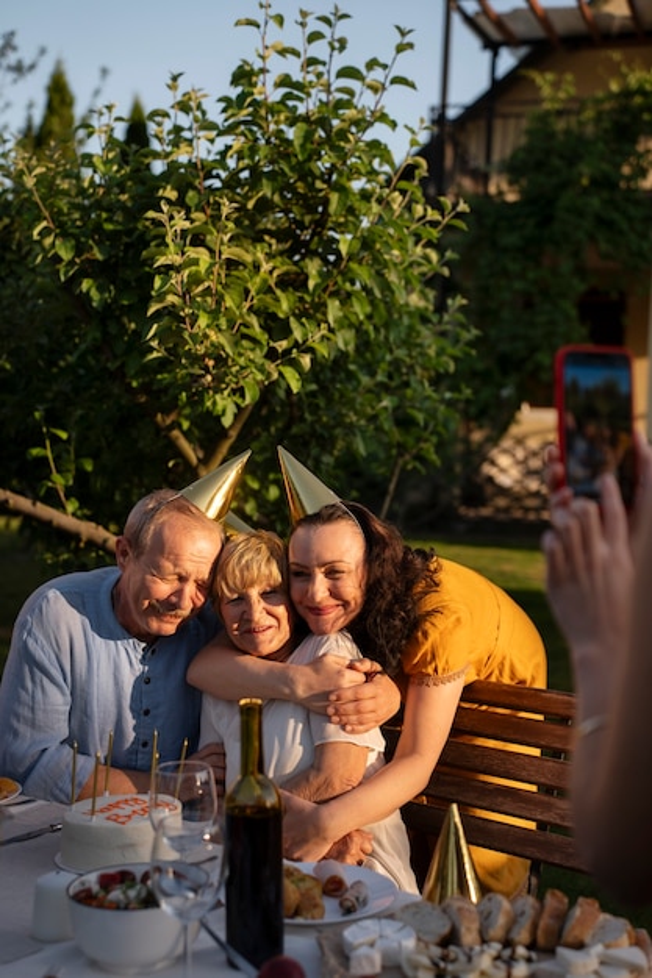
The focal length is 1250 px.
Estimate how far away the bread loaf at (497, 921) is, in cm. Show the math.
Endpoints: (495, 894), (495, 942)
Real size: about 7.5 cm
Size in the image = 942 - 894 = 48 px
Distance = focal length * real size / size in the image = 1250 * 7.5 / 48 = 195.3 cm
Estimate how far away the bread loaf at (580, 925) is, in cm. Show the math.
Endpoints: (592, 898), (568, 947)
Real size: about 8.4 cm
Size in the image = sqrt((592 - 568)^2 + (947 - 898)^2) = 55 px
Distance = focal length * real size / size in the image = 1250 * 8.4 / 55 = 190.9 cm
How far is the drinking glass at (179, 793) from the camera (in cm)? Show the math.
Endpoints: (183, 759), (184, 821)
Real size: about 9.9 cm
Size in the image = sqrt((184 - 183)^2 + (821 - 759)^2) = 62 px
Distance = focal length * real size / size in the image = 1250 * 9.9 / 62 = 199.6 cm
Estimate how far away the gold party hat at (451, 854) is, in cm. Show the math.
Endpoints: (452, 803), (453, 899)
Real size: about 17.1 cm
Size in the image = sqrt((453 - 452)^2 + (899 - 803)^2) = 96 px
Distance = focal length * real size / size in the image = 1250 * 17.1 / 96 = 222.7 cm
